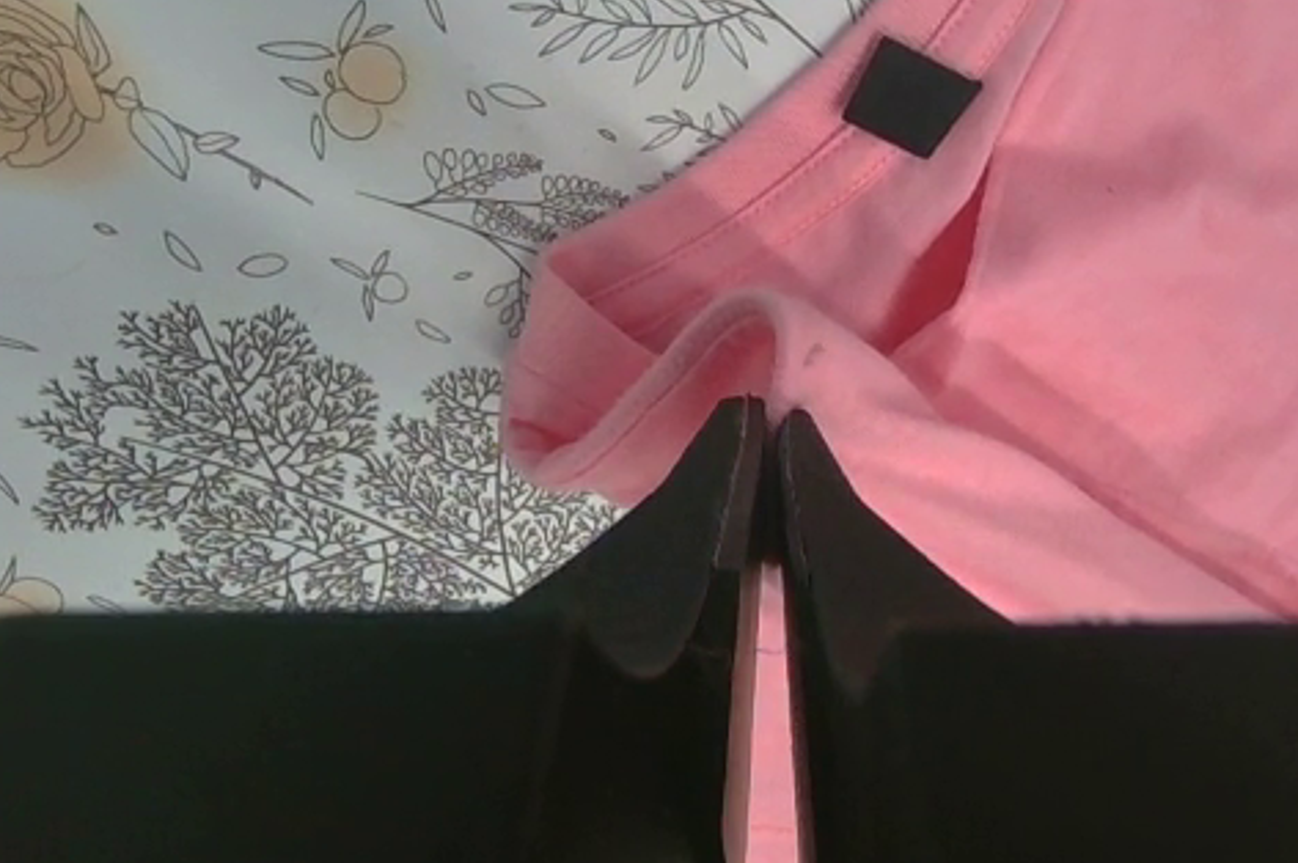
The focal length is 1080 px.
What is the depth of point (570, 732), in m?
0.03
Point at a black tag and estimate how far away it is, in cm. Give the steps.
Location: (906, 92)
Opposite edges: (858, 73), (953, 123)
Size in the image = sqrt((953 - 858)^2 + (123 - 73)^2) = 107 px
True size ≈ 1.9 cm
Distance = focal length * true size / size in the image = 1080 * 1.9 / 107 = 19.2 cm
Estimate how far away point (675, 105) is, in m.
0.18
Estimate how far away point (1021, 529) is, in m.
0.22
